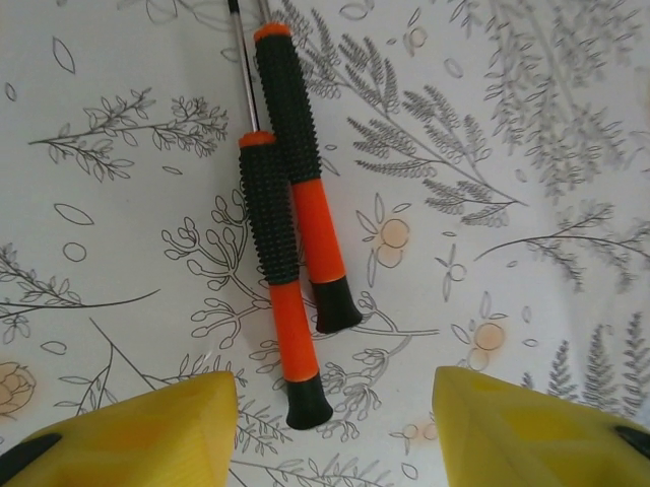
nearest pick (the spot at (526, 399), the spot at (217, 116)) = The spot at (526, 399)
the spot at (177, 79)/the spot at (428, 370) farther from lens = The spot at (428, 370)
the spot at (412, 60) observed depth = 5.3 inches
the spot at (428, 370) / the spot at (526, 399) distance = 3.1 inches
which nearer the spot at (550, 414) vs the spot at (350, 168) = The spot at (550, 414)
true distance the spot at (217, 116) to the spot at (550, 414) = 4.5 inches
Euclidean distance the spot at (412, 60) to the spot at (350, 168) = 1.7 inches
